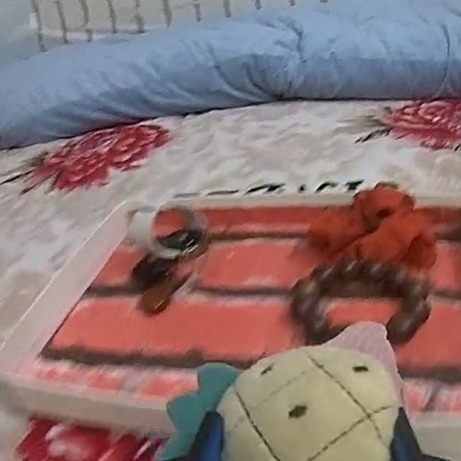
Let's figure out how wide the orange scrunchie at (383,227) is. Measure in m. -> 0.091 m
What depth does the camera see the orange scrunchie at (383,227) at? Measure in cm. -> 36.1 cm
